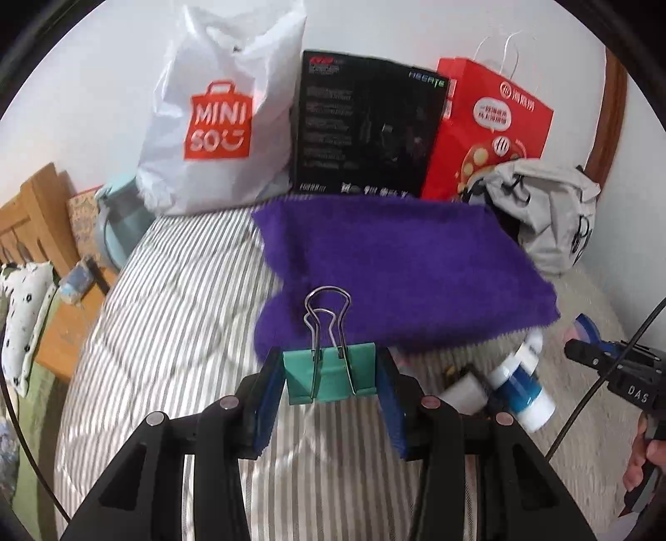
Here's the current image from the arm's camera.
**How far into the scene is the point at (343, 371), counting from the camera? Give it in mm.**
111 millimetres

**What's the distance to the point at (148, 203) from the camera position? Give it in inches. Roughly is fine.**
12 inches

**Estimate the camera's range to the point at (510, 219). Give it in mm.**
368 millimetres

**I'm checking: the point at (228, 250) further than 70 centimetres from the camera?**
nope

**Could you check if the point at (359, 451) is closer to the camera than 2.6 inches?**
nope

